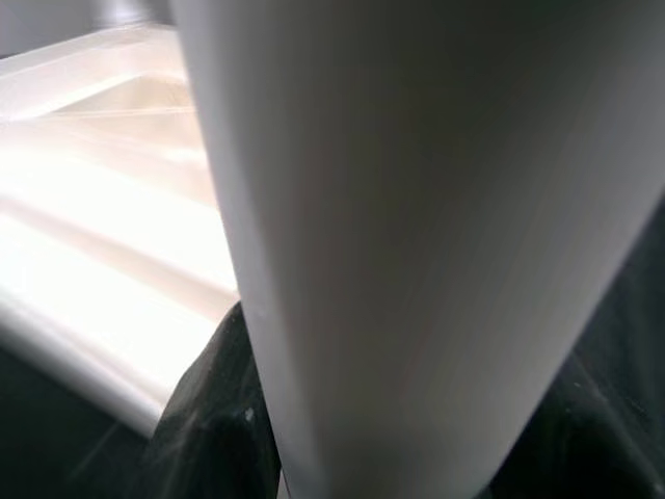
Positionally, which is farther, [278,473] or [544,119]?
[278,473]

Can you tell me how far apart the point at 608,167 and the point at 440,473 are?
0.045m

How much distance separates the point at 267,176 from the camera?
5.5 cm

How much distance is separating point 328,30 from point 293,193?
0.76 inches

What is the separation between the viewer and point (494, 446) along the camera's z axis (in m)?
0.059

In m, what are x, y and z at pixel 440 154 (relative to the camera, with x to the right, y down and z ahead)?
(0.012, -0.010, 0.047)

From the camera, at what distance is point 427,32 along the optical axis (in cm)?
4.2

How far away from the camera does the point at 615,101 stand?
0.045 m

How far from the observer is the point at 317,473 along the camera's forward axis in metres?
0.062

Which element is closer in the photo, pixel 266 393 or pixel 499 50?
pixel 499 50

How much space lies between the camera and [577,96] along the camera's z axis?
44 mm

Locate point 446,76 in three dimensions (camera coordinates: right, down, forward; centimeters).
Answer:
(1.2, -1.7, 4.3)

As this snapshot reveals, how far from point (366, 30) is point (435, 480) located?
0.058m

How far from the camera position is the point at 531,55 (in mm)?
42

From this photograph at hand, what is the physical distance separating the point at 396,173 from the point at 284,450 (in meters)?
0.045

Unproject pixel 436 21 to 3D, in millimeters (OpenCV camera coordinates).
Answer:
(10, -22, 41)

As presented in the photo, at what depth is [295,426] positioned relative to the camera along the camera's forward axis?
0.061 meters

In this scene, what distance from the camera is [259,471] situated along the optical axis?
60mm

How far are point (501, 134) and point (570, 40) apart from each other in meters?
0.011
